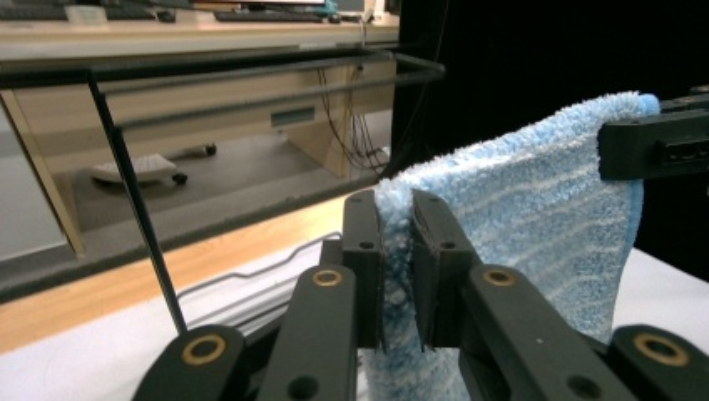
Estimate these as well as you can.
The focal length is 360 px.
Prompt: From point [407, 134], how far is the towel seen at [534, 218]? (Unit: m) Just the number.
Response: 1.476

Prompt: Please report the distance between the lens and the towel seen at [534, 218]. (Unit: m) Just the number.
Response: 0.135

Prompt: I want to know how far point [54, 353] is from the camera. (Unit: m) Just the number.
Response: 0.336

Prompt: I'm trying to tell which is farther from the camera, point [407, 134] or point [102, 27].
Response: point [407, 134]

